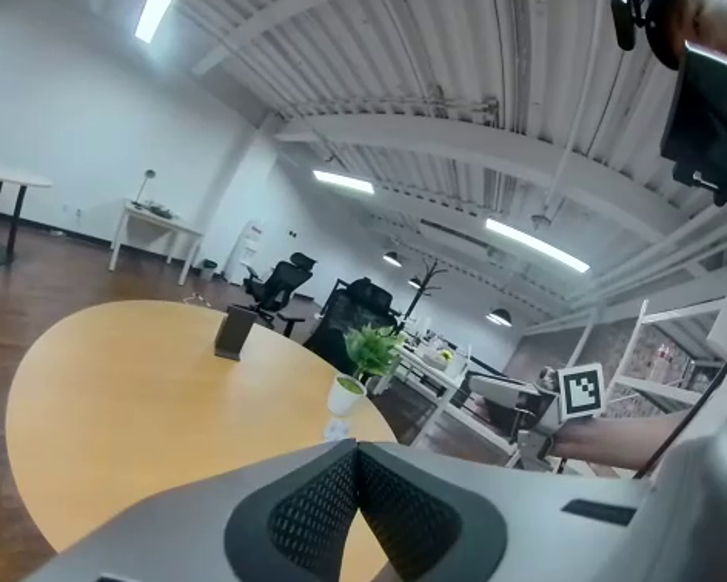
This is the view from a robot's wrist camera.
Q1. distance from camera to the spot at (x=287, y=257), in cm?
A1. 524.1 centimetres.

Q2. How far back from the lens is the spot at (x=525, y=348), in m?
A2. 4.798 metres.

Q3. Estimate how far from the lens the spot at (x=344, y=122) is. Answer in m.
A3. 2.781 metres.

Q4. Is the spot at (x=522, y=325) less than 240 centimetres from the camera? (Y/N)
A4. N.

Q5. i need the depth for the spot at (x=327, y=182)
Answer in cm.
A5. 493.6 centimetres.

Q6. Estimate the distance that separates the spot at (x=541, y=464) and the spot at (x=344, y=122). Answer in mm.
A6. 3598 millimetres.

